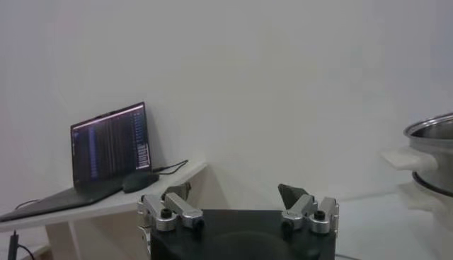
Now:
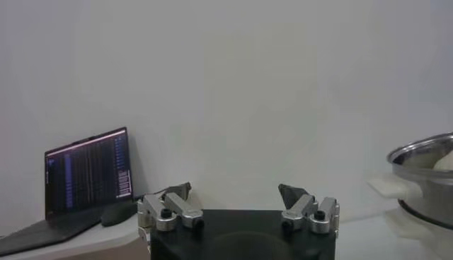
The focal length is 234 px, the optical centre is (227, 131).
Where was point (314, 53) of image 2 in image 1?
[334, 25]
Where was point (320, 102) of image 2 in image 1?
[338, 77]
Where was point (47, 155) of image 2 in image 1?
[72, 129]
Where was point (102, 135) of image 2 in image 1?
[122, 109]
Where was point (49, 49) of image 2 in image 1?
[70, 26]
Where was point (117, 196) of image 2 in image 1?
[137, 167]
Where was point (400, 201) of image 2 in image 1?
[413, 173]
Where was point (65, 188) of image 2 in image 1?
[89, 159]
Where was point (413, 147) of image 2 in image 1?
[434, 122]
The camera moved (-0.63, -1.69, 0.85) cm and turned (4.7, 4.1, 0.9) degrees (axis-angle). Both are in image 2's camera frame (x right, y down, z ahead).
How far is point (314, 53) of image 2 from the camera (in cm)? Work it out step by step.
Same point in image 1: (334, 25)
Lens distortion: small
With the camera's turn undone = (334, 25) rotated by (-4.7, -4.1, -0.9) degrees = (310, 49)
Parallax in x = 310 − 314 = -4 px, too small to triangulate
Depth by eye ≈ 65.6 cm
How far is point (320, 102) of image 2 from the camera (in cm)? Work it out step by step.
Same point in image 1: (338, 77)
Lens distortion: small
With the camera's turn undone = (338, 77) rotated by (-4.7, -4.1, -0.9) degrees = (316, 97)
Parallax in y = 97 − 102 = -5 px, too small to triangulate
Depth by eye ≈ 65.9 cm
